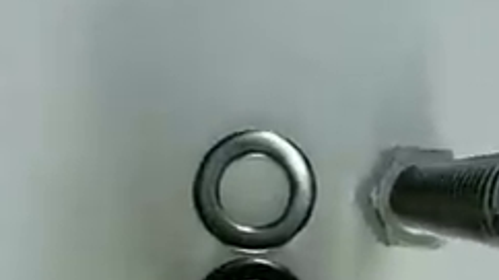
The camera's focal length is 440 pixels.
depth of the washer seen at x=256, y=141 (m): 0.137
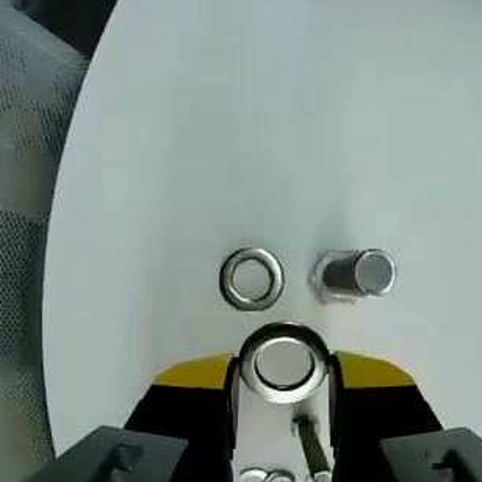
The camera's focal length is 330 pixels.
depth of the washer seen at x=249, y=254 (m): 0.190
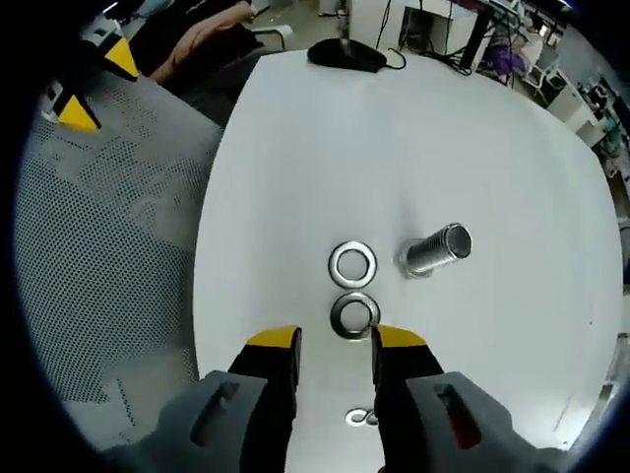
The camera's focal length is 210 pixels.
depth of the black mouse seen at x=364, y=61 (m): 0.205
